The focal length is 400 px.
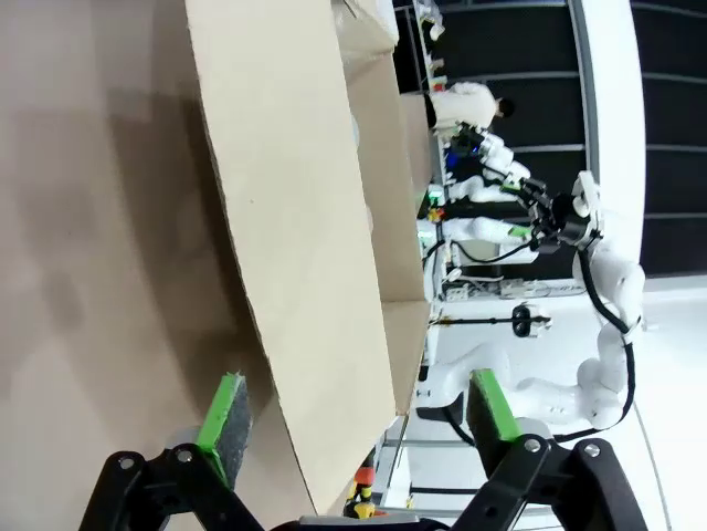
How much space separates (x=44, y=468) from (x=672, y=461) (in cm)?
370.5

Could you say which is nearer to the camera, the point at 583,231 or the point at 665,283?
the point at 583,231

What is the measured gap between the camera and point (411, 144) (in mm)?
2120

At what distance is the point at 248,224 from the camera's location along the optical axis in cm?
18.0

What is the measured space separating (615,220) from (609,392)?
44.2cm

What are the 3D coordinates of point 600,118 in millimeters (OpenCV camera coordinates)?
(2707, -1666, 3583)

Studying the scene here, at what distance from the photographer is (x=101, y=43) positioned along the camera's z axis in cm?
16.1

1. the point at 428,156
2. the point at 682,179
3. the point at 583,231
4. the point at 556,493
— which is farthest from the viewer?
the point at 682,179

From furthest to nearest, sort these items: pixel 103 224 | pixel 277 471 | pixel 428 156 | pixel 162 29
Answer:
pixel 428 156
pixel 277 471
pixel 162 29
pixel 103 224

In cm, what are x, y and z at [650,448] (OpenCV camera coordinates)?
(244.7, 145.6, 241.6)

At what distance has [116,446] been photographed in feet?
0.554

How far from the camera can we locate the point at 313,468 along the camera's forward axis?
23.3cm

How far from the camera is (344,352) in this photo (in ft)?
0.854

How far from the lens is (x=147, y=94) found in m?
0.201

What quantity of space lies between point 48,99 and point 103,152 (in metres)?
0.044

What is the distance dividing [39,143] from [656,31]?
514.2 cm

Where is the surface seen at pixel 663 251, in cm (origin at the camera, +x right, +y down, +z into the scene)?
(401.3, -25.5, 408.3)

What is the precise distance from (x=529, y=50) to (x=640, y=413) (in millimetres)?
3845

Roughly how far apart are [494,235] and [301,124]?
190.3 cm

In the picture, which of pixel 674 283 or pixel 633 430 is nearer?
pixel 633 430

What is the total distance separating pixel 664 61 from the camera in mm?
3026

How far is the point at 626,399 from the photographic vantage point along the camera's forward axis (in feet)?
2.632

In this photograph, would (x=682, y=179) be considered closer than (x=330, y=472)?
No
